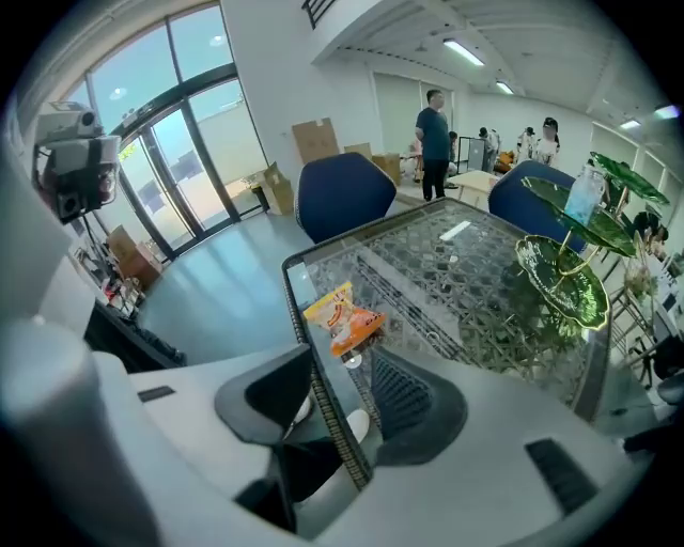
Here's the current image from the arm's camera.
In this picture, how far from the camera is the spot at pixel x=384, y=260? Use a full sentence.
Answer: From the viewpoint of this photo, the spot at pixel x=384, y=260 is 347 mm away.
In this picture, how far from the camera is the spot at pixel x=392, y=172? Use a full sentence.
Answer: From the viewpoint of this photo, the spot at pixel x=392, y=172 is 3014 mm away.
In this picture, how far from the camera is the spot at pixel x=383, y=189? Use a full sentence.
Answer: From the viewpoint of this photo, the spot at pixel x=383, y=189 is 677 mm away.
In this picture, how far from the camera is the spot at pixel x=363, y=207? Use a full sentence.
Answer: From the viewpoint of this photo, the spot at pixel x=363, y=207 is 706 mm away.
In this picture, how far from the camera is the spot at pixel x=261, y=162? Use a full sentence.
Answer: From the viewpoint of this photo, the spot at pixel x=261, y=162 is 2455 mm away.
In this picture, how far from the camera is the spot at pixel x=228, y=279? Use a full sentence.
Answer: From the viewpoint of this photo, the spot at pixel x=228, y=279 is 1676 mm away.
